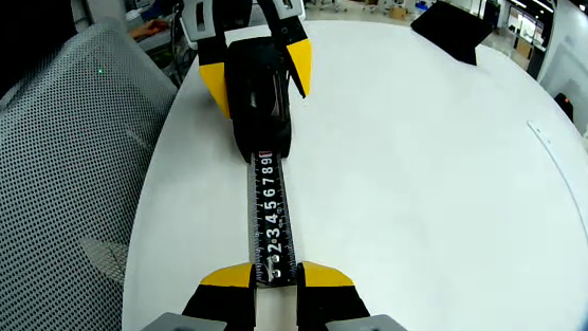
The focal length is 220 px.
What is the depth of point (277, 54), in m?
0.166
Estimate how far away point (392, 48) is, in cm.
31.0
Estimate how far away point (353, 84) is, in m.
0.239
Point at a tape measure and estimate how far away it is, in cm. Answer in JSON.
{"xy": [271, 227], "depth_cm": 13.0}
